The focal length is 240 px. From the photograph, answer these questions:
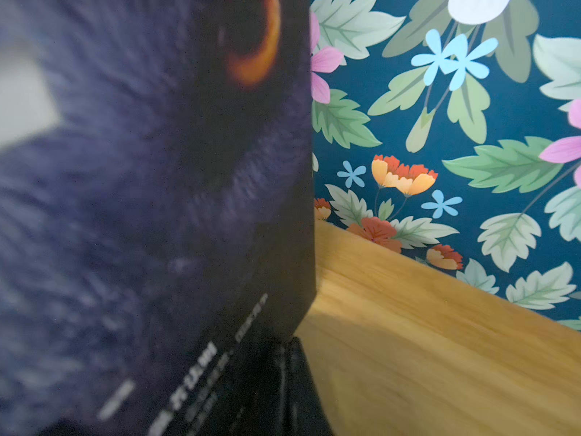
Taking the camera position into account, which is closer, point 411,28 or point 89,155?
point 89,155

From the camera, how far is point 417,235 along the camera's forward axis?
289 mm

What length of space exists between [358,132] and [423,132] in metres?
0.056

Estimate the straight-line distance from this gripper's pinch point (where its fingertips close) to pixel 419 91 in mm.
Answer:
213

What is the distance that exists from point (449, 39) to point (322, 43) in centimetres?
9.5

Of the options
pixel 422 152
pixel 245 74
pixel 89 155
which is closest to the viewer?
pixel 89 155

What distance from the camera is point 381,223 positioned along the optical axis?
11.76 inches

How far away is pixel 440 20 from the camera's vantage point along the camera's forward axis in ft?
0.572

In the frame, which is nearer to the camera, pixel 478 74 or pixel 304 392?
pixel 304 392

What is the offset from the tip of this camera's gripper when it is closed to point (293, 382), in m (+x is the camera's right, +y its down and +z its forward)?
(0.004, -0.003, -0.023)

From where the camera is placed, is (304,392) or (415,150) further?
(415,150)

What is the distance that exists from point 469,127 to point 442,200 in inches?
2.76

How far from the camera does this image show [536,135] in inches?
7.58

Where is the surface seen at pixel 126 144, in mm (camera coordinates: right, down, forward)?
(-30, -13, 44)

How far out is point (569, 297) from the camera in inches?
10.14

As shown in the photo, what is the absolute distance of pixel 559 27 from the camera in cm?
15.5

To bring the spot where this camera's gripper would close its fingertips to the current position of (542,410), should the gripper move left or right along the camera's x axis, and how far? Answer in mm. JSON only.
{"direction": "right", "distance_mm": 96}

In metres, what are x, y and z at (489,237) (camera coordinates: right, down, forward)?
(0.200, 0.018, 0.256)

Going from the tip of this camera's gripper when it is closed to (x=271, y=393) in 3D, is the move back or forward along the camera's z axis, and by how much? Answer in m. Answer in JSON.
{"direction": "back", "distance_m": 0.030}

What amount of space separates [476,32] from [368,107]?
8.4 cm

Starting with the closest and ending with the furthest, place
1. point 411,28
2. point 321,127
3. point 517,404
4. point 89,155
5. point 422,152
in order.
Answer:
1. point 89,155
2. point 517,404
3. point 411,28
4. point 422,152
5. point 321,127

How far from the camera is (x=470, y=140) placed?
0.212 meters

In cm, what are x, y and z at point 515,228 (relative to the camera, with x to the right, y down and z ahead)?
(21.2, 0.9, 24.1)

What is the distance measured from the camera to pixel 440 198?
254mm

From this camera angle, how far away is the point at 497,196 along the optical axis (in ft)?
0.754

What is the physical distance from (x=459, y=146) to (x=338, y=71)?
4.84 inches

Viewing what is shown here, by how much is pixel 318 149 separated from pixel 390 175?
0.080 meters
